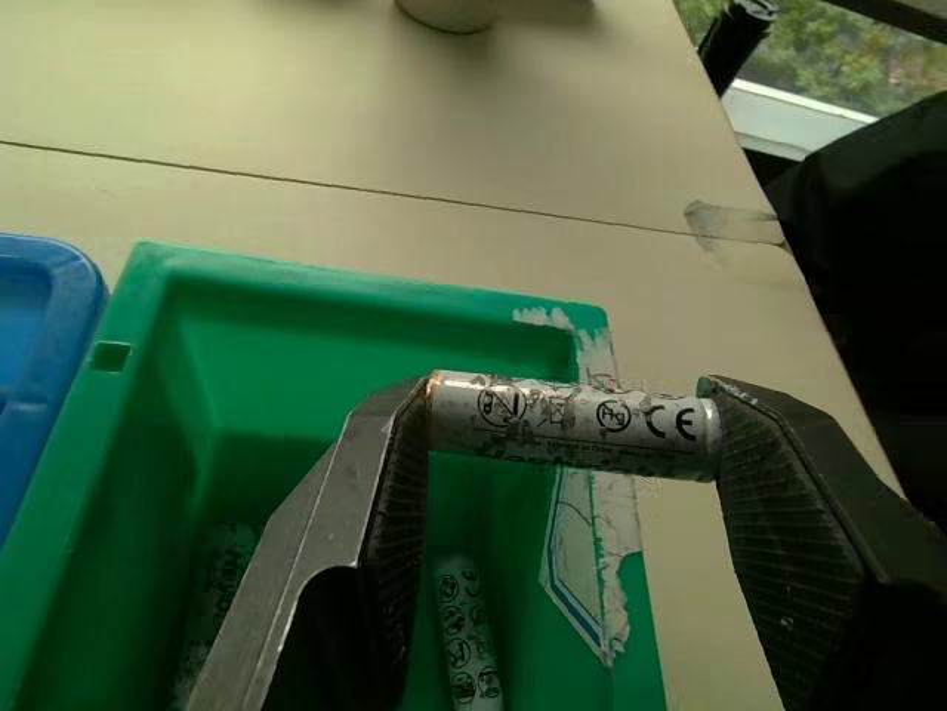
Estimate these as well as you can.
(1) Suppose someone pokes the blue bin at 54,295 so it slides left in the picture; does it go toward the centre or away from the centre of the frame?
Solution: Away from the centre.
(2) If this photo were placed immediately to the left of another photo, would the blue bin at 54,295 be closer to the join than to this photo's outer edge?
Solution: No.
